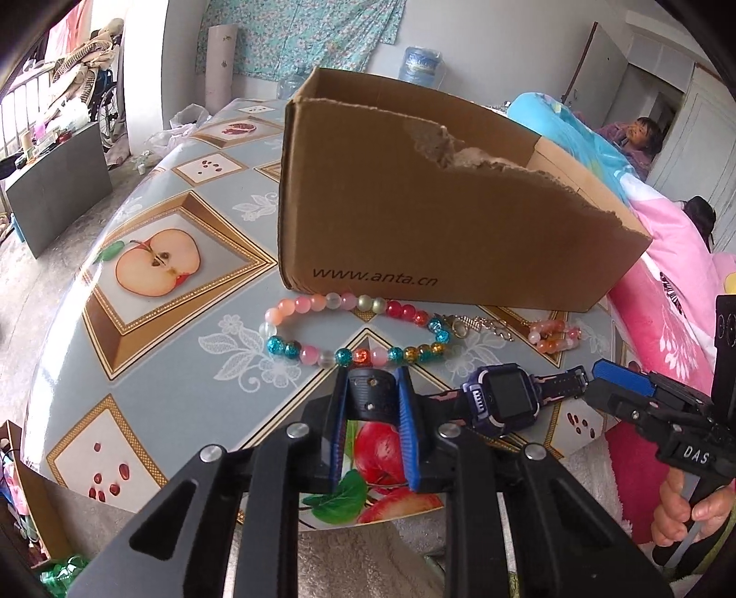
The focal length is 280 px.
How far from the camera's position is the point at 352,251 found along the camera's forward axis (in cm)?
14.3

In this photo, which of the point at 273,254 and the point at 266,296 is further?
the point at 273,254

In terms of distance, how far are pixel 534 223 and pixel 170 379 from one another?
21.5 cm

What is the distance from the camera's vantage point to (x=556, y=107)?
0.451m

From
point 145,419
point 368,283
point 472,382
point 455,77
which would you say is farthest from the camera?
point 455,77

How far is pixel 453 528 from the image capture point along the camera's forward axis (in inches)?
1.80

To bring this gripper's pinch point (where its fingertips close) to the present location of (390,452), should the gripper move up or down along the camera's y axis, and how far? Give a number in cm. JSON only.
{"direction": "down", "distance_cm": 3.2}

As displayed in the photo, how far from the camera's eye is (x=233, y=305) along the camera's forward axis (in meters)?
0.149

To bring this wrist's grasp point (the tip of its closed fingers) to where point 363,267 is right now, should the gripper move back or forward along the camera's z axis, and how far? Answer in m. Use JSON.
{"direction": "forward", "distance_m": 0.023}

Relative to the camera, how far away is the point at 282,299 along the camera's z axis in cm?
15.3

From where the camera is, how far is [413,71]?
1.319 meters

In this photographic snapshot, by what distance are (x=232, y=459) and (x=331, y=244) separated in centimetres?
10.6

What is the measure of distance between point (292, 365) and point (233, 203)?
153 mm

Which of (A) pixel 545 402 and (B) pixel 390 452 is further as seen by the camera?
(A) pixel 545 402

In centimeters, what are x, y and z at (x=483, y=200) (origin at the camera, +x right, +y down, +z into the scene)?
(5.7, -5.4, 12.4)

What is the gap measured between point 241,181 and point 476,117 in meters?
0.273

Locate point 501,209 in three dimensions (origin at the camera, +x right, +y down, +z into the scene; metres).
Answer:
(0.070, -0.053, 0.130)

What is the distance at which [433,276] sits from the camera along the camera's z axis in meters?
0.168

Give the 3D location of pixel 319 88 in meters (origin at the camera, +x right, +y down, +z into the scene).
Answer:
(-0.049, -0.224, 0.218)

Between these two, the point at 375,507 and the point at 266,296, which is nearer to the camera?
the point at 375,507

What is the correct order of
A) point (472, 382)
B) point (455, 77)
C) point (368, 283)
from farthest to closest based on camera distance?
point (455, 77)
point (368, 283)
point (472, 382)

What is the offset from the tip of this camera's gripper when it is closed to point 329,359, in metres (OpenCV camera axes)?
(-0.019, -0.010, 0.009)

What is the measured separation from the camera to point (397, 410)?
10.0 centimetres

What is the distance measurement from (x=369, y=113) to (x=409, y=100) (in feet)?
0.745

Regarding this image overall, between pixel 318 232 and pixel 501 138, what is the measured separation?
30.6cm

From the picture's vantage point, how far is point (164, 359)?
0.385 feet

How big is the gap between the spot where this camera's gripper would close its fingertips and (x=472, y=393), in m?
0.055
